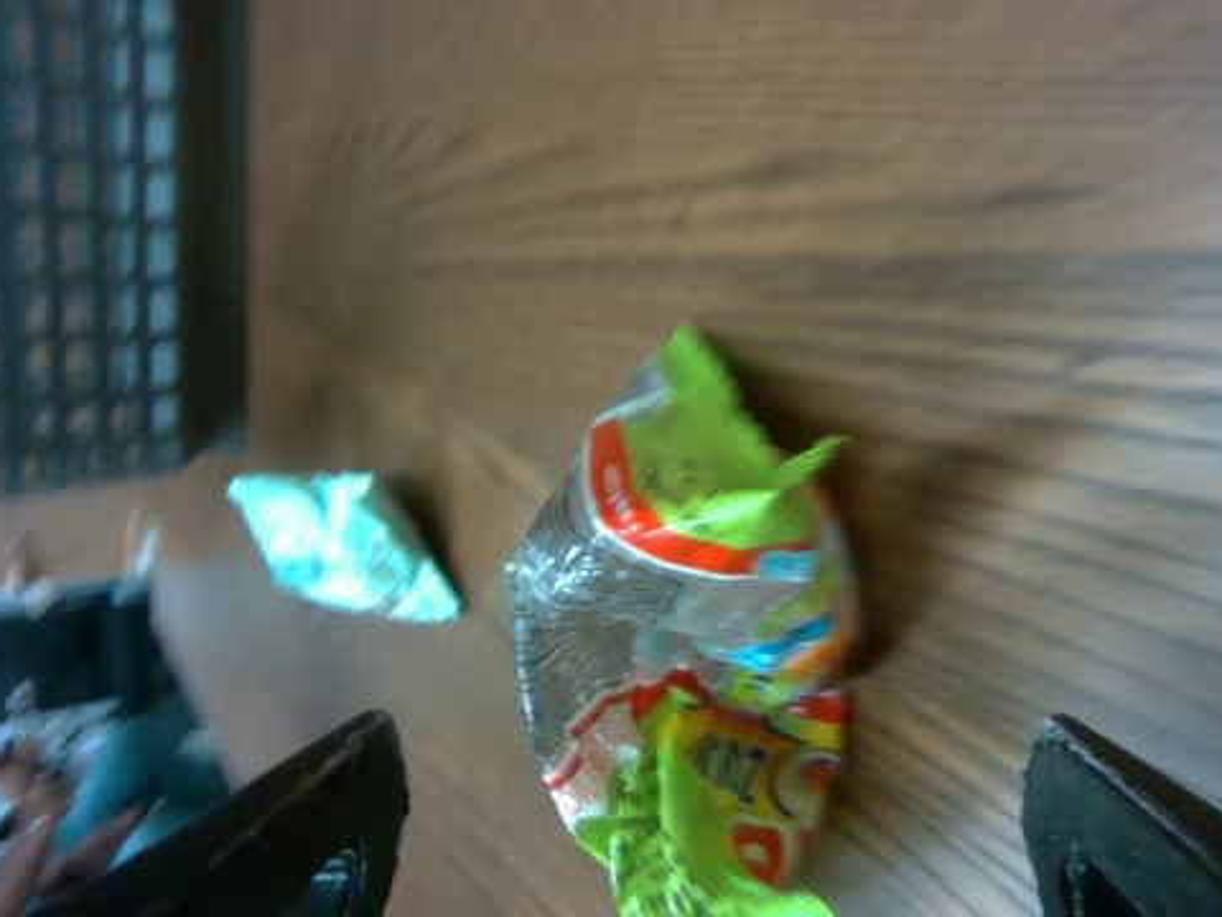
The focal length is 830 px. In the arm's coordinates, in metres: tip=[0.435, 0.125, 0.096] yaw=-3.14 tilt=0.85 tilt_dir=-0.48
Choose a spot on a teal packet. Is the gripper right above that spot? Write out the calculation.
Teal packet: pixel (337, 536)
Going straight down, the gripper lands at: (1076, 601)
Error right in the picture ~ -0.295 m
Error up in the picture ~ -0.019 m (as if seen from straight overhead; perspective puts the point's pixel above the landing spot)
Picture right, in the arm's axes = (cos(yaw), sin(yaw)) = (cos(-3.14), sin(-3.14)) = (-1.000, -0.002)
Picture up, in the arm's axes = (-sin(yaw), cos(yaw)) = (0.002, -1.000)
Move = error right * picture right + error up * picture up = -0.295 * (-1.000, -0.002) + (-0.019) * (0.002, -1.000) = (0.295, 0.020) m
New position = tip + move = (0.435, 0.125) + (0.295, 0.020) = (0.730, 0.145) m
Distance to move = sqrt(0.295**2 + 0.020**2) = 0.296 m
Lined up (within 0.02 m)? 0.296 >= 0.02, so no
